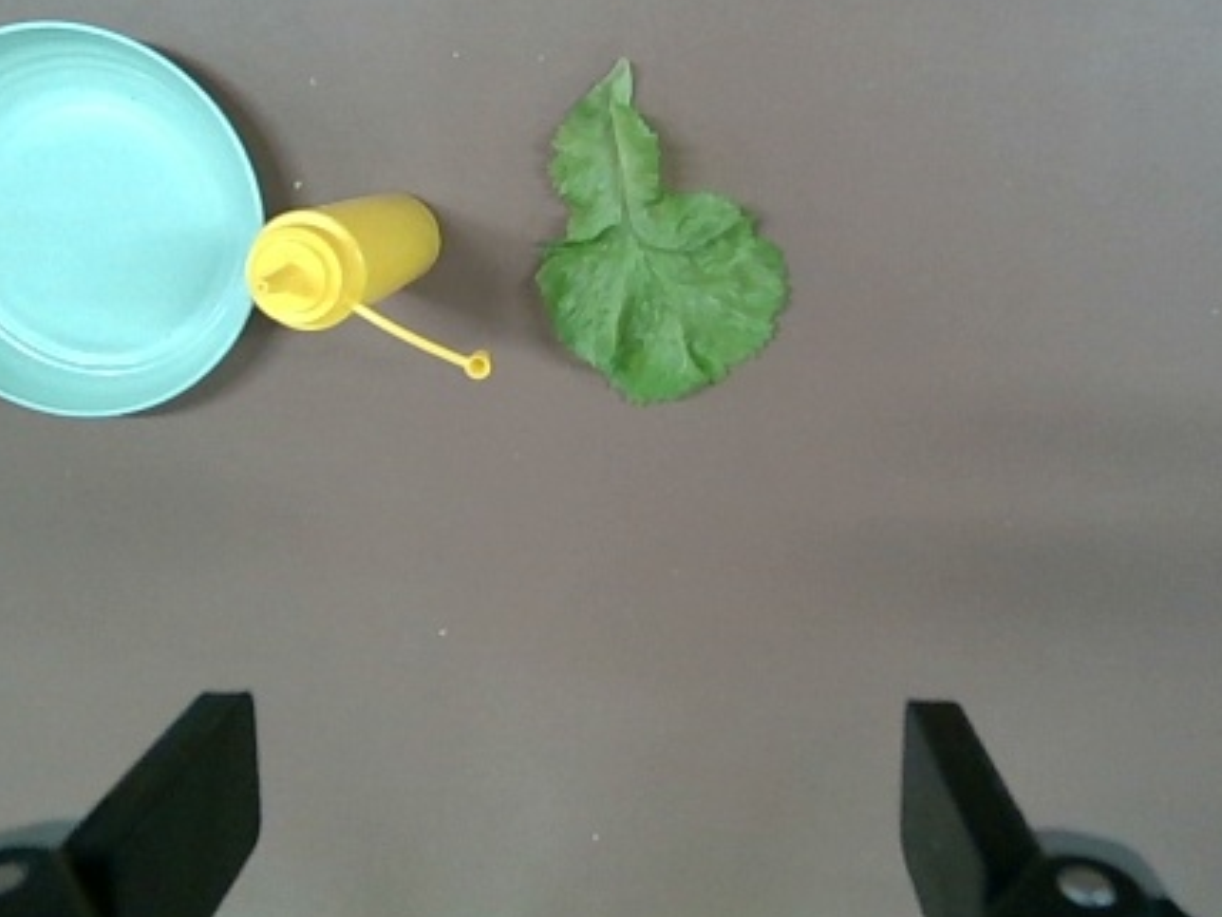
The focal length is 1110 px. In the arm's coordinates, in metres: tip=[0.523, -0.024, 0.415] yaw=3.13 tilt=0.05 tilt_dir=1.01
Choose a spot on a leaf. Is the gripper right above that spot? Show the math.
Leaf: at (665, 291)
Going straight down, the gripper lands at: (656, 312)
Error right in the image ~ 0.004 m
Error up in the image ~ 0.010 m
Image right, in the arm's axes = (cos(yaw), sin(yaw)) = (cos(3.13), sin(3.13)) = (-1.000, 0.012)
Image up, in the arm's axes = (-sin(yaw), cos(yaw)) = (-0.012, -1.000)
Move = error right * image right + error up * image up = 0.004 * (-1.000, 0.012) + 0.010 * (-0.012, -1.000) = (-0.004, -0.010) m
New position = tip + move = (0.523, -0.024) + (-0.004, -0.010) = (0.519, -0.034) m
Distance to move = sqrt((-0.004)**2 + (-0.010)**2) = 0.011 m
Lined up (within 0.02 m)? 0.011 < 0.02, so yes
